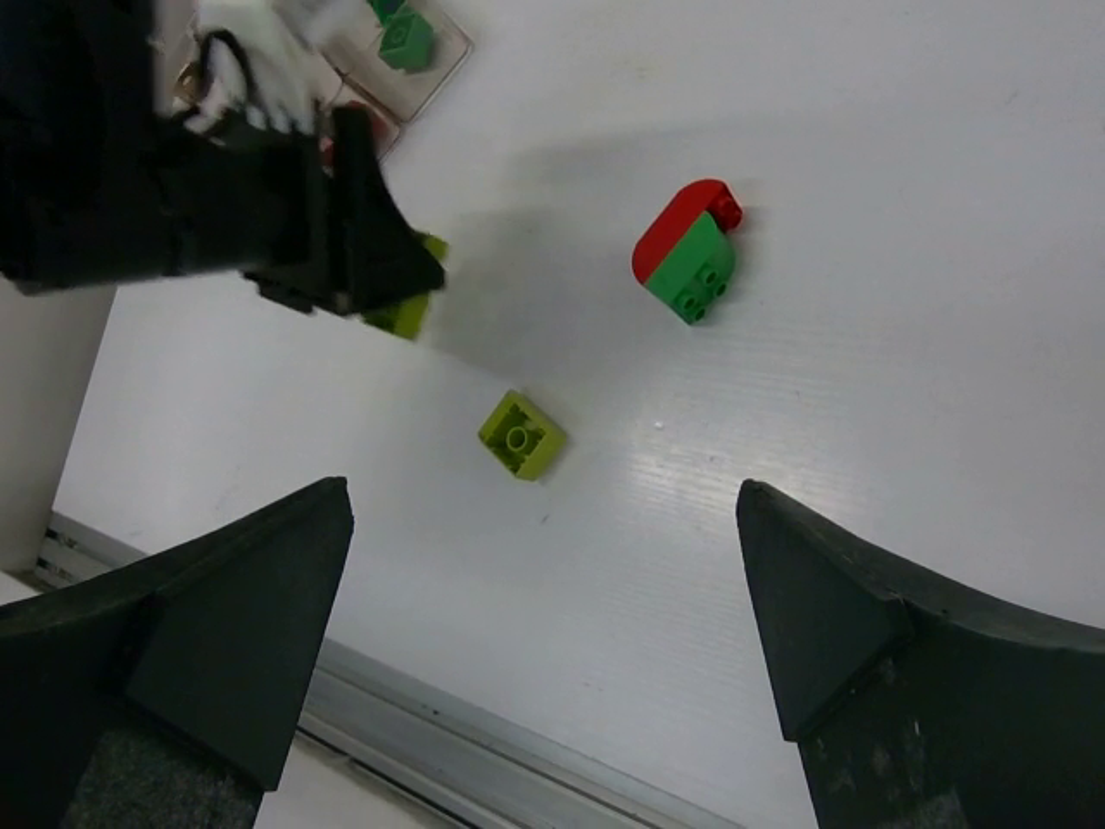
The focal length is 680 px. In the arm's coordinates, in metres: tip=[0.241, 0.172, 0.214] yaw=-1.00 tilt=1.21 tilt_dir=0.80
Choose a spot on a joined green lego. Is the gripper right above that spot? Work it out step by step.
Joined green lego: pixel (520, 432)
Where the gripper would land: (778, 551)
Gap right in the picture ≈ -0.130 m
Gap up in the picture ≈ 0.068 m
Picture right, in the arm's axes = (cos(yaw), sin(yaw)) = (cos(-1.00), sin(-1.00)) = (0.540, -0.841)
Picture up, in the arm's axes = (-sin(yaw), cos(yaw)) = (0.841, 0.540)
Move = gap right × picture right + gap up × picture up = -0.130 × (0.540, -0.841) + 0.068 × (0.841, 0.540) = (-0.013, 0.146) m
Goal = tip + move = (0.241, 0.172) + (-0.013, 0.146) = (0.228, 0.318) m
Length of the move = √((-0.013)² + 0.146²) = 0.147 m
Lined up (within 0.02 m)? 0.147 ≥ 0.02, so no
